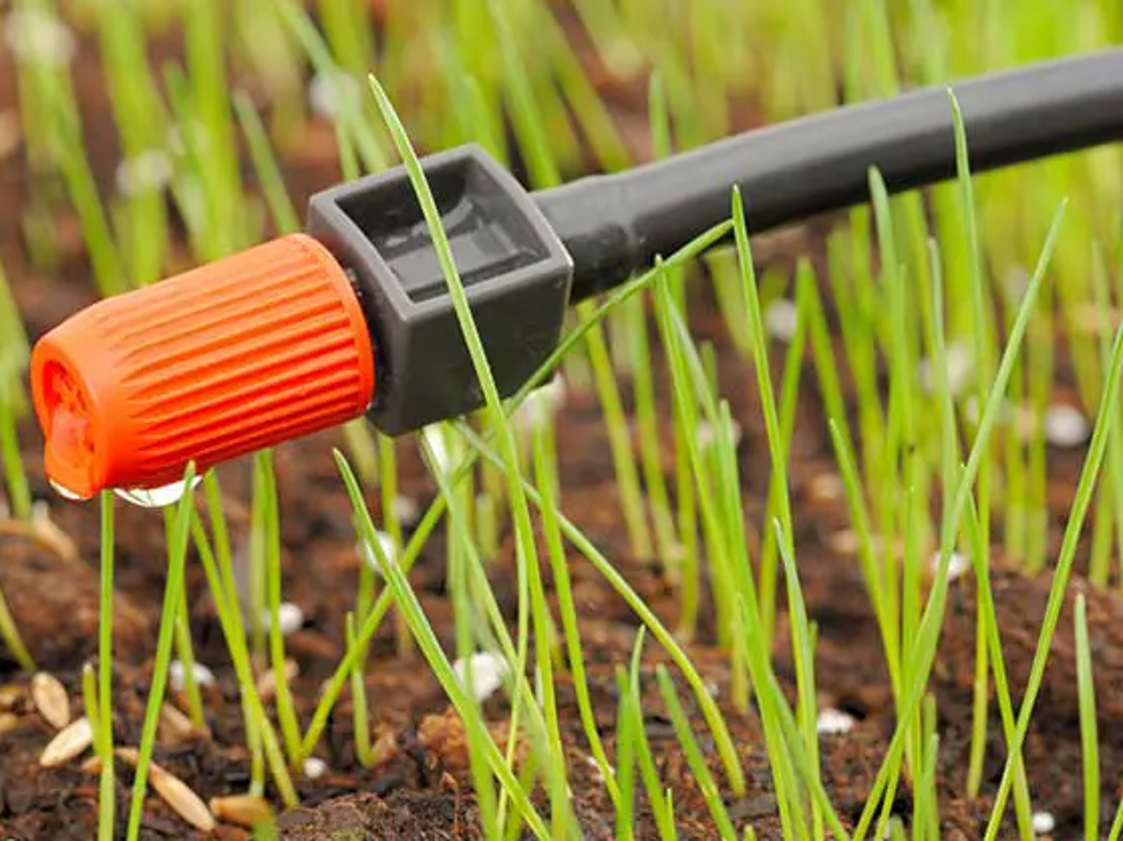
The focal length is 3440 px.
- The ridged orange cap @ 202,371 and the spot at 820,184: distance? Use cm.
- About 4.3 cm
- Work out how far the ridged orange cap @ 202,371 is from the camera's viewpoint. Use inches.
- About 7.6 in
